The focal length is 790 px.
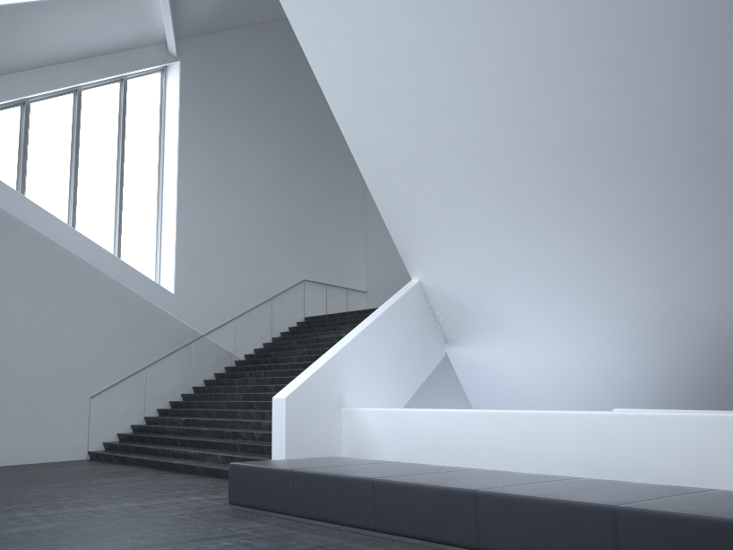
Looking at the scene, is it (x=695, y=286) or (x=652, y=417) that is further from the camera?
(x=695, y=286)

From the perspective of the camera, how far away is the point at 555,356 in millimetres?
15730

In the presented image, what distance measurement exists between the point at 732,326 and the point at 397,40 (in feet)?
20.9

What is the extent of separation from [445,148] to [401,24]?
2.30 m

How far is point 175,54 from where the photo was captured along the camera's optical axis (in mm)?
19338

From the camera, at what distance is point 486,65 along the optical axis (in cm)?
1082

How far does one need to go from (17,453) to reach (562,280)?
1060 cm

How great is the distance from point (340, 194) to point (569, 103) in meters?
15.3

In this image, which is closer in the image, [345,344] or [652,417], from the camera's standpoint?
[652,417]

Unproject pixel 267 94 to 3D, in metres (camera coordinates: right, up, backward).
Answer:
(-2.83, 5.13, -22.55)

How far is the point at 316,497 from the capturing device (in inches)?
290

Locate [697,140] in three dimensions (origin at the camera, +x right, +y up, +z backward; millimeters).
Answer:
(3916, 1592, -9603)

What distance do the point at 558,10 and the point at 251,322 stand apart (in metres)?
13.5

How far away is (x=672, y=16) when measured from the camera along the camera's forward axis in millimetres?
8560

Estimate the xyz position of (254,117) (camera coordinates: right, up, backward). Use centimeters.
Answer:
(-312, 438, -2194)

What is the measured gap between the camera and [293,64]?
23.8 meters

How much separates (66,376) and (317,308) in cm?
906

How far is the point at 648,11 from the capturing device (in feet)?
28.5

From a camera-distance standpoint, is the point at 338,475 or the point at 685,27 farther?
the point at 685,27

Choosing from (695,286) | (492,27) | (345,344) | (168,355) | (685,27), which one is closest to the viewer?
(685,27)

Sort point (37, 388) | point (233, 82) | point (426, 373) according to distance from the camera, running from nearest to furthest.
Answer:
point (37, 388), point (426, 373), point (233, 82)

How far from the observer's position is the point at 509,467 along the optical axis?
10449mm

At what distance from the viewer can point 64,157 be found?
17.2 meters
